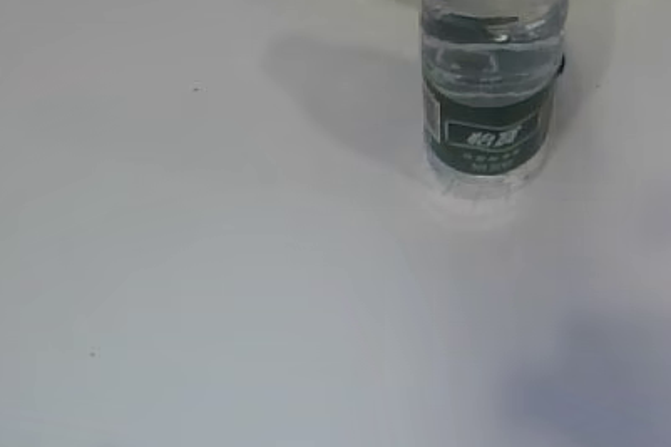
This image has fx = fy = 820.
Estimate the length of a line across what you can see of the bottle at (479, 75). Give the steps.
True span ≈ 5.6 cm
Endpoints: (424, 75), (558, 75)
Span in the image = 558 − 424 = 134 px
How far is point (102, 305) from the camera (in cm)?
42.0
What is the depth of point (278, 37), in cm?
46.9
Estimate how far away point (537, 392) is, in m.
0.38
